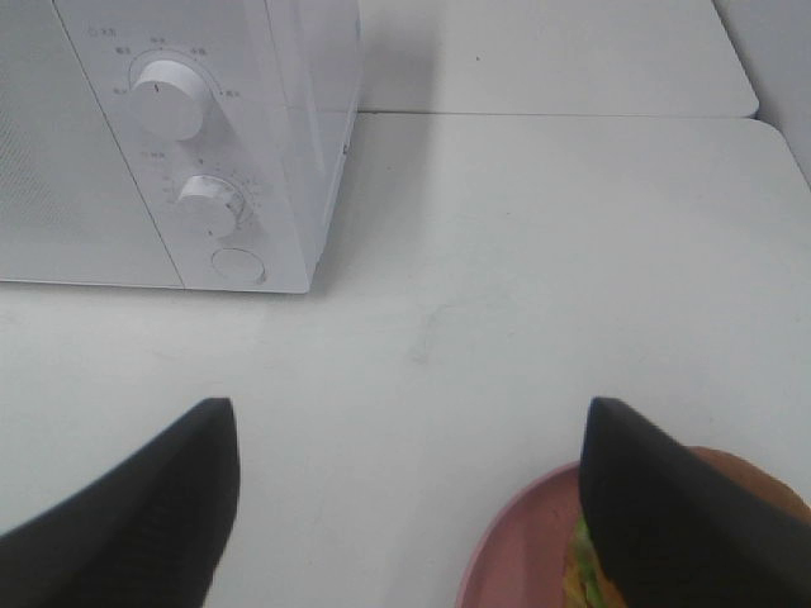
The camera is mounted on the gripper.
distance from camera to the pink plate @ [513, 551]? Answer in centimetres. No need to be exact. Digits only.
34
to point at the pink plate @ [513, 551] how must the gripper move in left right and up down
Answer in centimetres. No need to be exact. Digits only. Positive means right and down.
(+6, +18)
State the up/down offset of the burger @ [587, 566] from the gripper's pointing line in the gripper frame. Answer in centimetres. No need to be exact. Digits only. Count down as positive.
+15
Would moving the gripper 6 cm in its pointing direction leave it still before the burger @ [587, 566]? Reply YES or NO.
YES.
